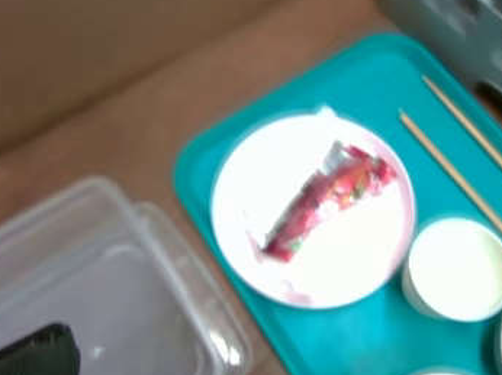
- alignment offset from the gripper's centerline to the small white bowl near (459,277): 12 cm to the right; 15 cm down.
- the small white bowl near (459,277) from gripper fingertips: 28 cm.
